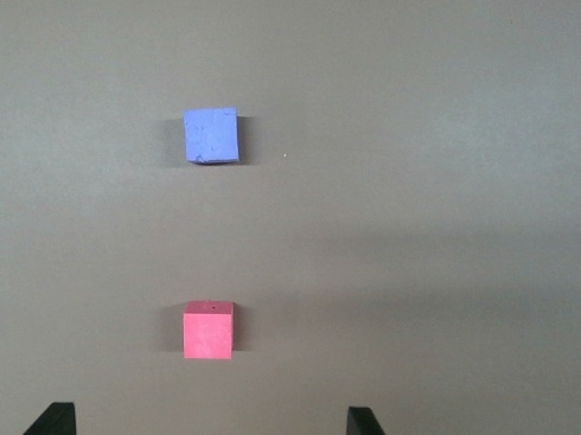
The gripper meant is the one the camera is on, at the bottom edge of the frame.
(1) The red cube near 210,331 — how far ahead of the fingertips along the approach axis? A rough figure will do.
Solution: The red cube near 210,331: 16 inches.
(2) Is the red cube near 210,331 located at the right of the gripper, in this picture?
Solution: no
